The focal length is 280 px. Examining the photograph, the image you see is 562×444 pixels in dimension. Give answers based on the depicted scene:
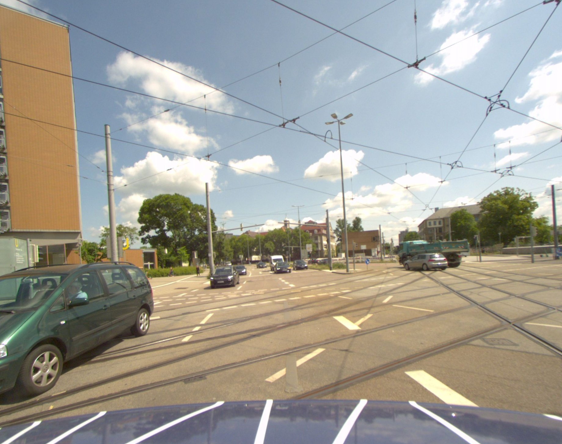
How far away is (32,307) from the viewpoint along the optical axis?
15.9ft

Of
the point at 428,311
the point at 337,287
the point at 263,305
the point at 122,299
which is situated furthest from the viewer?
the point at 337,287

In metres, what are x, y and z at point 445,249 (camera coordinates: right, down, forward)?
(14.36, 2.52, 24.88)

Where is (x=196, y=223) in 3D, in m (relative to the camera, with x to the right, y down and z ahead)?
(-20.08, 0.62, 65.52)

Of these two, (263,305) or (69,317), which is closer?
(69,317)

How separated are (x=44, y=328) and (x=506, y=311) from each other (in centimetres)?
1044

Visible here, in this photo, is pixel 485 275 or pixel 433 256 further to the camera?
pixel 433 256

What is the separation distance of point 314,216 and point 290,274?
9401mm

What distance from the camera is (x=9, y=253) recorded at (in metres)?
17.5

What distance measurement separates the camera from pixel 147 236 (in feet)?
234

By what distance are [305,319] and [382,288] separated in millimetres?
8665

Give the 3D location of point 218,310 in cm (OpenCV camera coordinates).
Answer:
(-231, 325, 976)

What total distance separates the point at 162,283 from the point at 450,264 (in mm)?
26463

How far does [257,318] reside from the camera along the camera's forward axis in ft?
26.4

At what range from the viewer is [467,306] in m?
8.82

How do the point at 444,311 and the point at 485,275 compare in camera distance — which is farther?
the point at 485,275

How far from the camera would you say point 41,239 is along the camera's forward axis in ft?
125

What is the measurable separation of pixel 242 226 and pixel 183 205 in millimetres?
40957

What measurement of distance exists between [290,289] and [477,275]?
1401 cm

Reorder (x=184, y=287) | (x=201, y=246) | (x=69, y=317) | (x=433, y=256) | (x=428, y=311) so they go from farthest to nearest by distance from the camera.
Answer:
(x=201, y=246) > (x=433, y=256) > (x=184, y=287) > (x=428, y=311) > (x=69, y=317)

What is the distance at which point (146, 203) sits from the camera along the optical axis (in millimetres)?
68621

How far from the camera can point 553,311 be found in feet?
24.7

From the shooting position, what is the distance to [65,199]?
4014cm
